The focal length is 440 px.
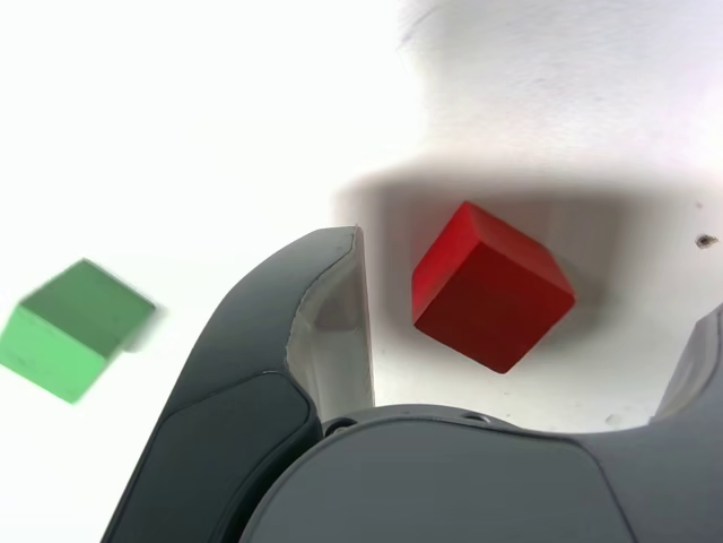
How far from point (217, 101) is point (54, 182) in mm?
85

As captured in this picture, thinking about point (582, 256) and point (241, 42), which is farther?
point (582, 256)

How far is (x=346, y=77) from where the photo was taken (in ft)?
0.509

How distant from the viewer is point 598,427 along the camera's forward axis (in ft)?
0.718

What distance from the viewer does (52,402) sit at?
257 millimetres

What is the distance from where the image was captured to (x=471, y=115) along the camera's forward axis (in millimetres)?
157

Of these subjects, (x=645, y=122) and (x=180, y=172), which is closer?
(x=645, y=122)

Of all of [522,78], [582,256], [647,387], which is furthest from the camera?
[647,387]

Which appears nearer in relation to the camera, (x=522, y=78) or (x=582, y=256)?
(x=522, y=78)

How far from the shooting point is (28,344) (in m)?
0.181

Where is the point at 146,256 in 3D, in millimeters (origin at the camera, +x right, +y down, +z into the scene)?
(-97, -7, 200)

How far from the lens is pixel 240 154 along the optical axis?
0.567ft

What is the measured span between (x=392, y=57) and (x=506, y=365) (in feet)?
0.376

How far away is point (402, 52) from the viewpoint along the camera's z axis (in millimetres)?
149

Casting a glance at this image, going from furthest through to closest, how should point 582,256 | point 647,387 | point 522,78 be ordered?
point 647,387, point 582,256, point 522,78

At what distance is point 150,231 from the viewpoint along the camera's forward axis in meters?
0.194

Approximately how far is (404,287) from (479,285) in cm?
5.3

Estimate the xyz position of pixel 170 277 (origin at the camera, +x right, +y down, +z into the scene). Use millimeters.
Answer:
(-88, 3, 205)

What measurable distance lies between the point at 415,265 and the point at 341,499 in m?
0.140

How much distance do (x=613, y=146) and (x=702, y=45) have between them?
0.119 feet

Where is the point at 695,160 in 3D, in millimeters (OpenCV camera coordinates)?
(120, -40, 155)

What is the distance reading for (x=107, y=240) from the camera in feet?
0.652

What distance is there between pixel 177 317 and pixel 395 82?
148 mm
